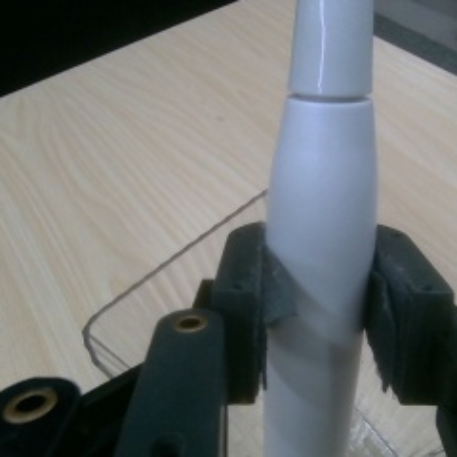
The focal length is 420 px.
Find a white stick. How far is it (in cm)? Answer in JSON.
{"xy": [322, 195], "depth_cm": 8.2}
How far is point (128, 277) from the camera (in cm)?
28.1
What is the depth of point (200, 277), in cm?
27.7
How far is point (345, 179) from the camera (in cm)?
8.2
